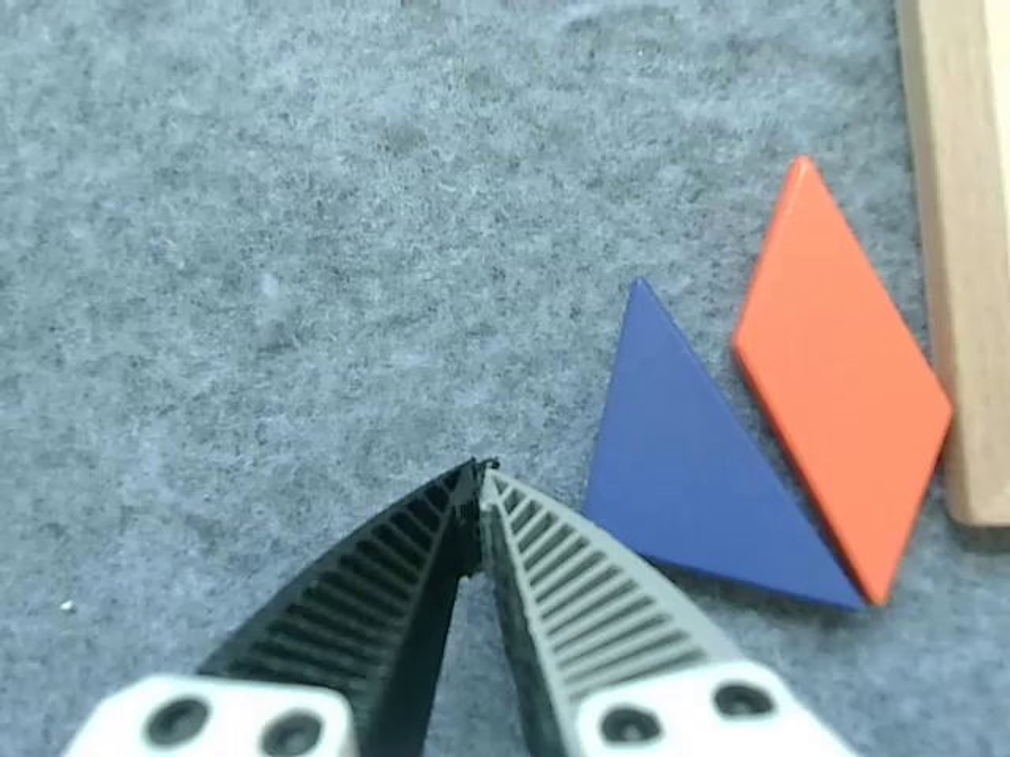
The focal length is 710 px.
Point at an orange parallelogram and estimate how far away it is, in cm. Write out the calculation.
Position in the image: (857, 406)
Edges: (771, 419), (914, 341)
Apparent span = sqrt((914 - 771)^2 + (419 - 341)^2) = 163 px
True span: about 2.5 cm
Depth = focal length * true span / apparent span = 710 * 2.5 / 163 = 10.9 cm
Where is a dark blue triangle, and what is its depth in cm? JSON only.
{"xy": [685, 488], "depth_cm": 11.7}
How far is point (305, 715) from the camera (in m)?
0.072
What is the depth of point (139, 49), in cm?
14.6
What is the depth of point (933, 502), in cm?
12.0
